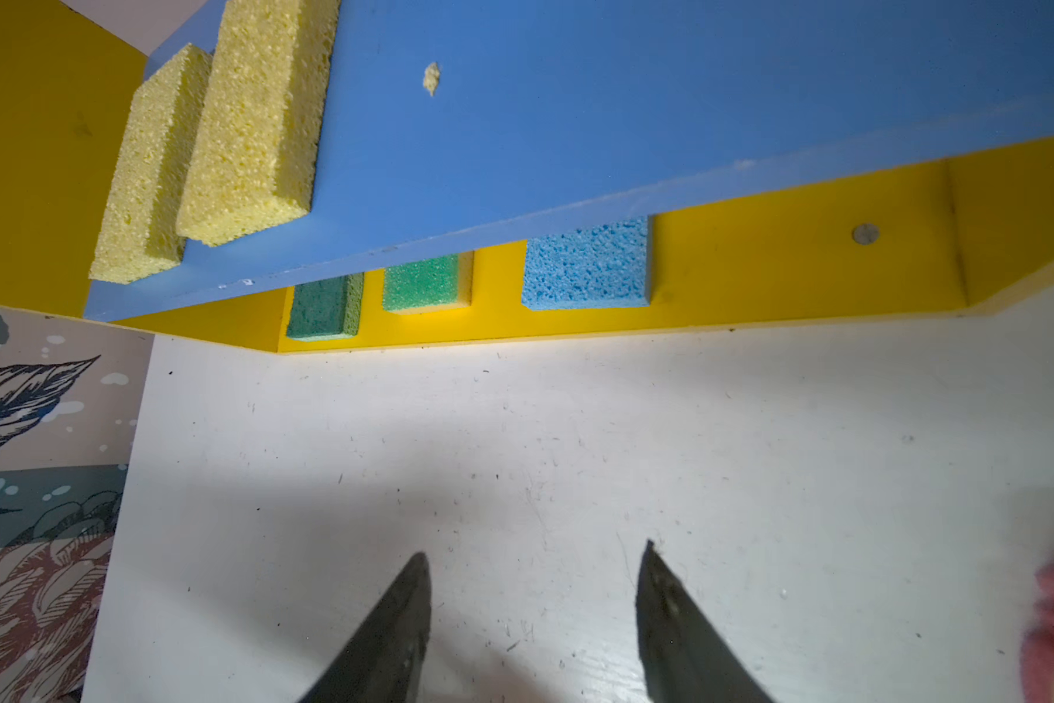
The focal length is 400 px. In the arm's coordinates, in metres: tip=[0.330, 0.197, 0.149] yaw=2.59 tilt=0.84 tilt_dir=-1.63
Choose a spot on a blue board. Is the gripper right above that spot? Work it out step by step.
Blue board: pixel (604, 111)
Spot straight below the gripper: (653, 510)
Gap right in the image ≈ 0.025 m (as if seen from straight overhead; perspective puts the point's pixel left of the landing spot)
Gap up in the image ≈ 0.105 m
Image right, in the arm's axes = (cos(yaw), sin(yaw)) = (cos(2.59), sin(2.59)) = (-0.852, 0.524)
Image up, in the arm's axes = (-sin(yaw), cos(yaw)) = (-0.524, -0.852)
Move = gap right × image right + gap up × image up = 0.025 × (-0.852, 0.524) + 0.105 × (-0.524, -0.852) = (-0.076, -0.076) m
Goal = tip + move = (0.330, 0.197) + (-0.076, -0.076) = (0.254, 0.121) m
Distance to move = √((-0.076)² + (-0.076)²) = 0.107 m
Lined up (within 0.02 m)? 0.107 ≥ 0.02, so no
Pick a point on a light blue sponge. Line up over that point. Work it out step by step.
Light blue sponge: pixel (589, 267)
Spot straight below the gripper: (653, 510)
Gap right in the image ≈ -0.021 m
Gap up in the image ≈ 0.124 m
Image right, in the arm's axes = (cos(yaw), sin(yaw)) = (cos(2.59), sin(2.59)) = (-0.852, 0.524)
Image up, in the arm's axes = (-sin(yaw), cos(yaw)) = (-0.524, -0.852)
Move = gap right × image right + gap up × image up = -0.021 × (-0.852, 0.524) + 0.124 × (-0.524, -0.852) = (-0.047, -0.117) m
Goal = tip + move = (0.330, 0.197) + (-0.047, -0.117) = (0.283, 0.080) m
Distance to move = √((-0.047)² + (-0.117)²) = 0.126 m
Already lined up (within 0.02 m)? 0.126 ≥ 0.02, so no
